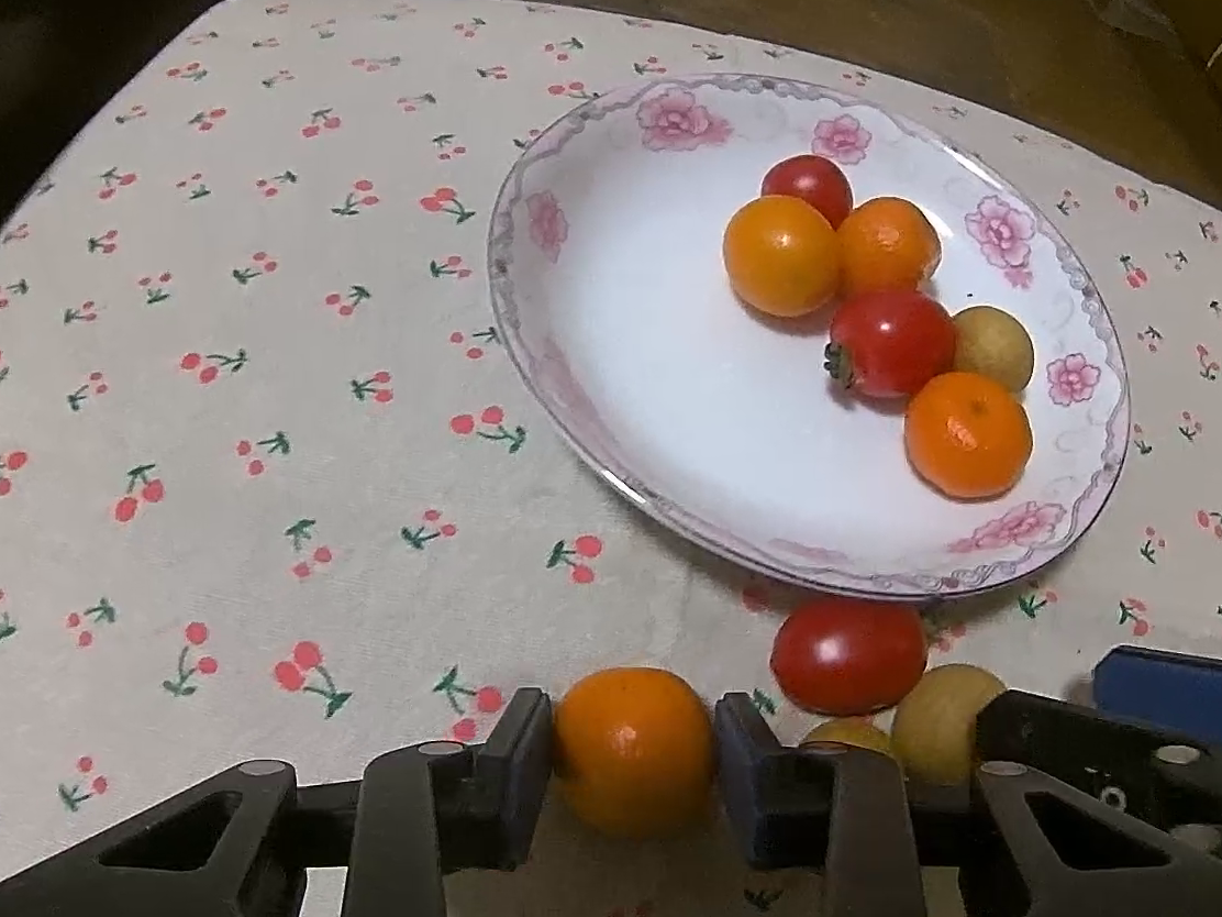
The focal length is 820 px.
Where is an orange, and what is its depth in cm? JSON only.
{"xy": [633, 750], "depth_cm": 14.0}
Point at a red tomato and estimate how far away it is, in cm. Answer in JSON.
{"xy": [847, 656], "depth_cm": 17.4}
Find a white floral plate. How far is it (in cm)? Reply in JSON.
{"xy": [642, 398], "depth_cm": 21.1}
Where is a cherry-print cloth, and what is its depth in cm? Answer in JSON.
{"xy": [202, 442], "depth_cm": 19.3}
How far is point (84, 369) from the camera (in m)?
0.196
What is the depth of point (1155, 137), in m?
0.855
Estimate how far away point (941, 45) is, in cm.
36.7
